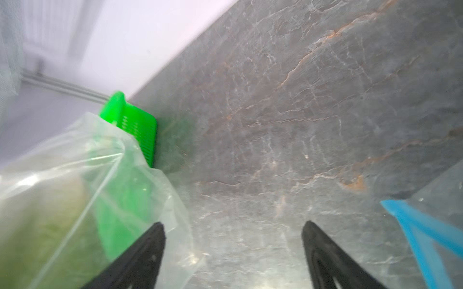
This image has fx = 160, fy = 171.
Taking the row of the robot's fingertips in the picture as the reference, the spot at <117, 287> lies below it.
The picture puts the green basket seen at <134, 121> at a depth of 15in.
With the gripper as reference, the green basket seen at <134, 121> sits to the left.
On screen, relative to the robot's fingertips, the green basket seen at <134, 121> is higher.
